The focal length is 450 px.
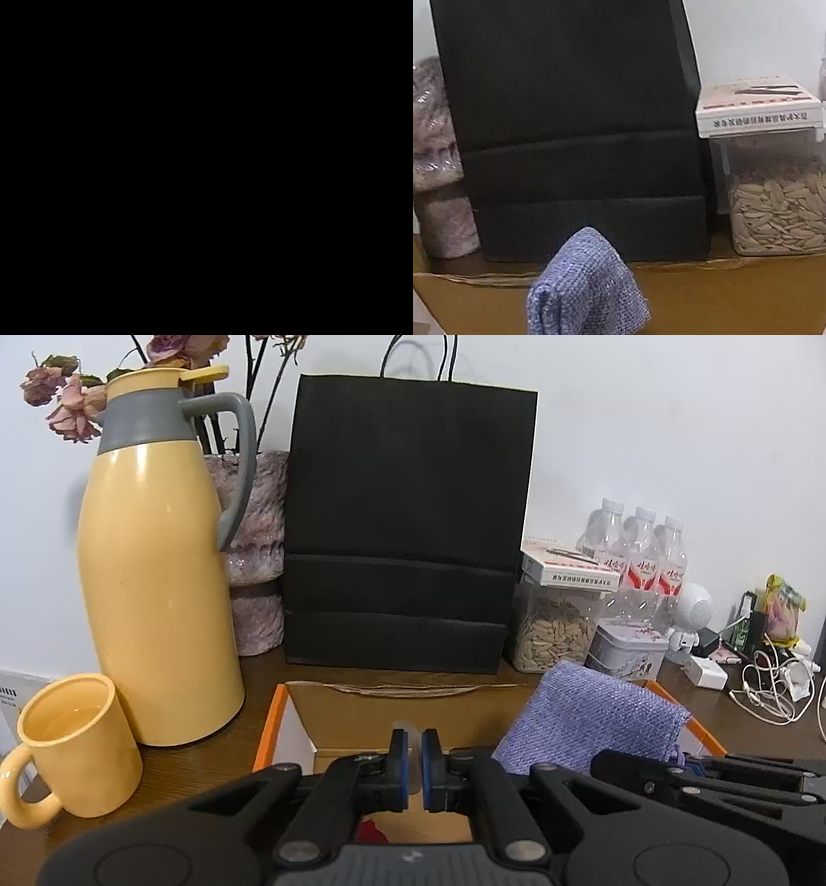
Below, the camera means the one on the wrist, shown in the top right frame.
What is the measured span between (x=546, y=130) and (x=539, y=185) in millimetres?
58

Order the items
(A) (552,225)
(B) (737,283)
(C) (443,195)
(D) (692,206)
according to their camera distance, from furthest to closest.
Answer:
(C) (443,195) > (A) (552,225) > (D) (692,206) > (B) (737,283)

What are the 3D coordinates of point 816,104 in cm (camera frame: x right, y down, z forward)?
(14.9, -5.1, 31.7)

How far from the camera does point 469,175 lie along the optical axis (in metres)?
0.474

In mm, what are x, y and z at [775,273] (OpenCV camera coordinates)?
(98, 62, 262)

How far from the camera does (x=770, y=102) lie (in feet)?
1.089

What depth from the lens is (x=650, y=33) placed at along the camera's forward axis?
0.374m

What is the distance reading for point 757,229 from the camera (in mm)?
397

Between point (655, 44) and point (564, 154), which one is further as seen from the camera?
point (564, 154)

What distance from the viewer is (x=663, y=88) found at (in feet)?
1.264

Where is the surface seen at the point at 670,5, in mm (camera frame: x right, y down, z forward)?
(45, -137, 361)

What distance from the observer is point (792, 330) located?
272mm

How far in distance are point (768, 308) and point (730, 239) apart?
0.564 feet

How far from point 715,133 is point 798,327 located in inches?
5.94

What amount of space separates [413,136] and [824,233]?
0.433 meters

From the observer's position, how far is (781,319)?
0.886 ft

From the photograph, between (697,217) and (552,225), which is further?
(552,225)

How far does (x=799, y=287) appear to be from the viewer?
261mm

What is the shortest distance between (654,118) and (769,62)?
0.541ft

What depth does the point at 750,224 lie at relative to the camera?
399 mm

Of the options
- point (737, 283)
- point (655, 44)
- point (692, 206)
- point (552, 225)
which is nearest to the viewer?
point (737, 283)

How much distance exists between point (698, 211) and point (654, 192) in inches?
1.74

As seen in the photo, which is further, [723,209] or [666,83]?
[723,209]
